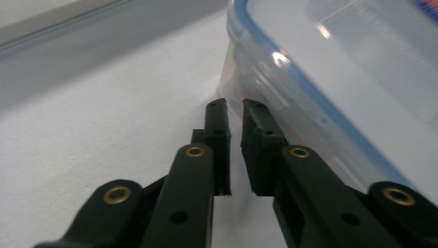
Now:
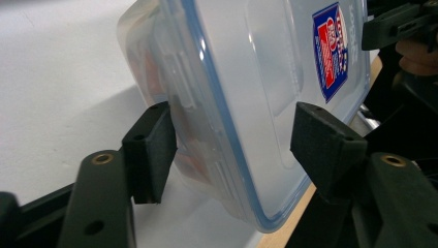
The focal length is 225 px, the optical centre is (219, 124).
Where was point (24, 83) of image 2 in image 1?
[168, 114]
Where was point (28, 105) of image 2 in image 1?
[172, 136]
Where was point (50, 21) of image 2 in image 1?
[182, 51]
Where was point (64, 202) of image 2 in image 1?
on the gripper
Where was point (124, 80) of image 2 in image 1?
hidden
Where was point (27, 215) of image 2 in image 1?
on the gripper
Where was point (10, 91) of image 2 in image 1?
[159, 122]
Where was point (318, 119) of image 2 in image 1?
on the gripper
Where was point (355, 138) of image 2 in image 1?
on the gripper
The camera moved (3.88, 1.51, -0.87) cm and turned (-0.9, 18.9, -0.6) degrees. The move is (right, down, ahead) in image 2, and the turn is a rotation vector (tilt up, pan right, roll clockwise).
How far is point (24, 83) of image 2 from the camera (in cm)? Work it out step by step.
In image 1: (168, 114)
Lens distortion: small
Corrected for the turn = (168, 114) rotated by (0.9, -18.9, 0.6) degrees = (80, 108)
Parallax in x = 80 - 24 = 56 px
Pixels from centre = 80 - 219 = -139 px
Depth = (focal length · move right - pixels from centre · move ahead) / parallax = (225 · 3.88 - (-139) · (-0.87)) / 56 = (873 - 120.93) / 56 = 752.07 / 56 = 13.4 cm
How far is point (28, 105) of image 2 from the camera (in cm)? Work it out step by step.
In image 1: (172, 136)
Lens distortion: small
Corrected for the turn = (172, 136) rotated by (0.9, -18.9, 0.6) degrees = (85, 133)
Parallax in x = 85 - 28 = 57 px
Pixels from centre = 85 - 219 = -134 px
Depth = (focal length · move right - pixels from centre · move ahead) / parallax = (225 · 3.88 - (-134) · (-0.87)) / 57 = (873 - 116.58) / 57 = 756.42 / 57 = 13.3 cm
